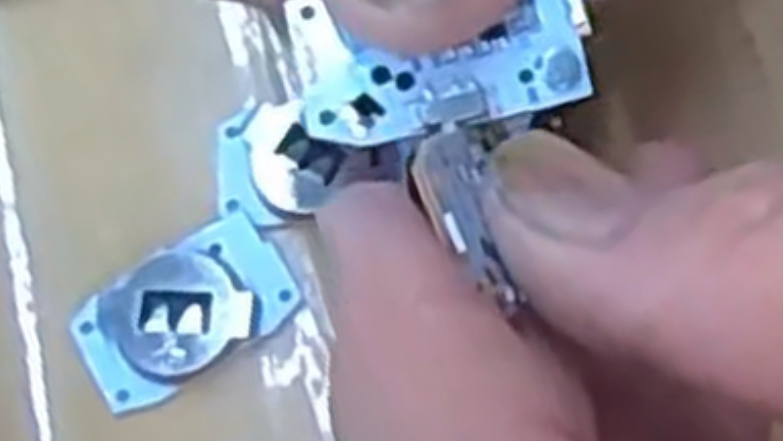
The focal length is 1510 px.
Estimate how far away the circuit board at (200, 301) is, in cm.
21.1
